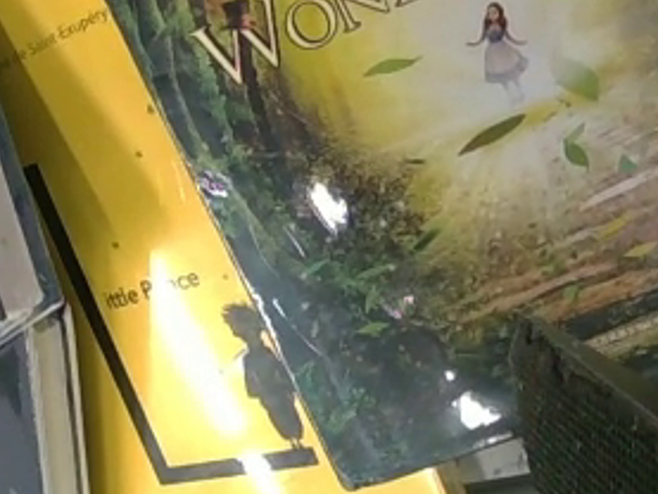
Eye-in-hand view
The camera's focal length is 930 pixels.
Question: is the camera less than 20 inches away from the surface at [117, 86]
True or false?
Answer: True.

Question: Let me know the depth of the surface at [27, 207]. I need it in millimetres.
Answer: 237

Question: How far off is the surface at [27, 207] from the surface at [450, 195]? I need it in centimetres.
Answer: 10.8

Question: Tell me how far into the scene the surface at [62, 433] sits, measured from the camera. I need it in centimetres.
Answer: 27.0

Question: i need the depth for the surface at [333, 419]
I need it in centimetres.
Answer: 23.8

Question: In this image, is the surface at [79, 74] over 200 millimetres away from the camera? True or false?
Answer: True.

